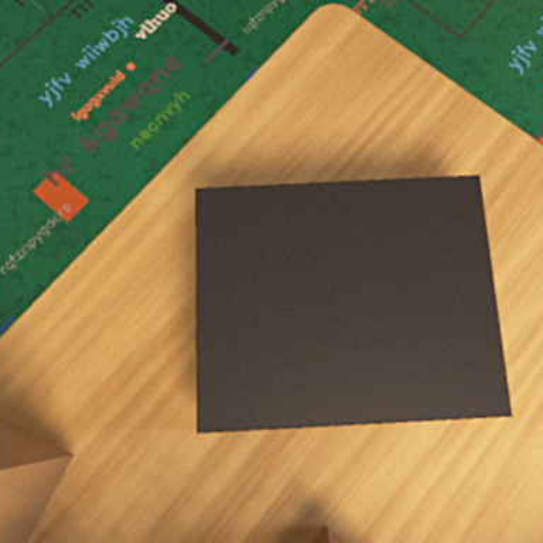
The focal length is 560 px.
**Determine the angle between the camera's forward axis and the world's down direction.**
14 deg

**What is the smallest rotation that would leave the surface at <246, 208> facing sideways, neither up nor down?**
90 deg

